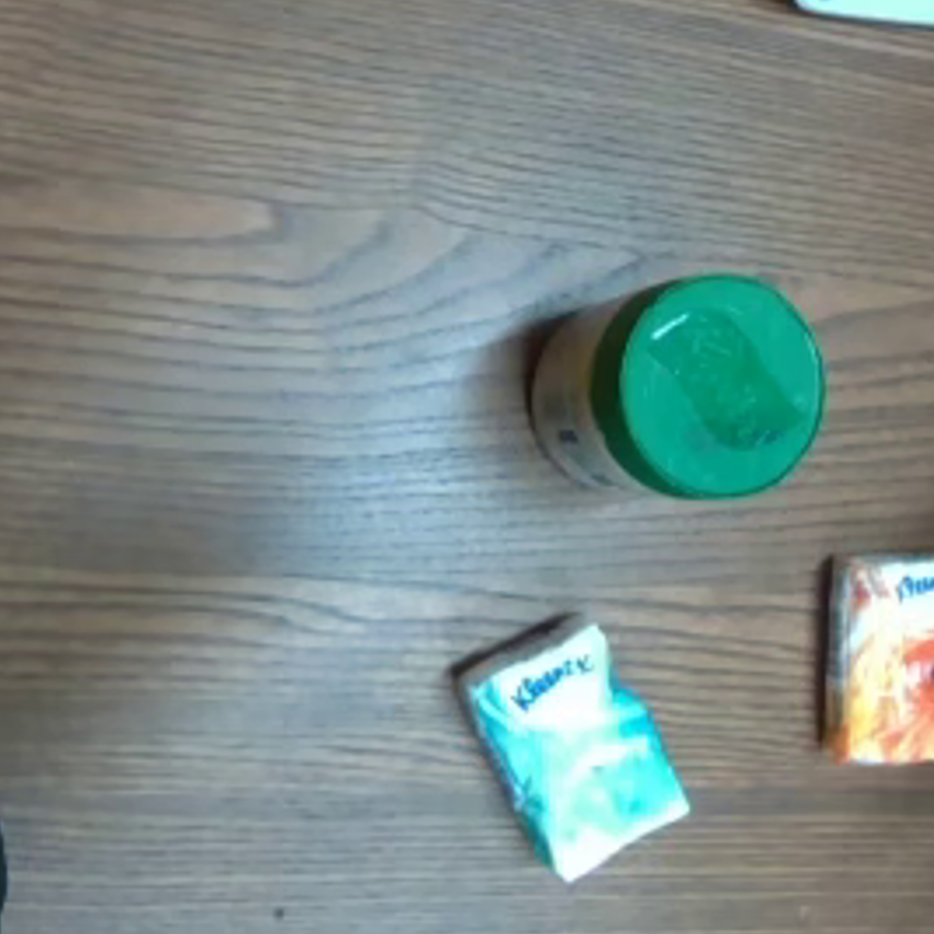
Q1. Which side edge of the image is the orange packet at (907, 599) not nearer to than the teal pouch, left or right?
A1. left

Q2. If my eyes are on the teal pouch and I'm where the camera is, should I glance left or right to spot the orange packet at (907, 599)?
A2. right

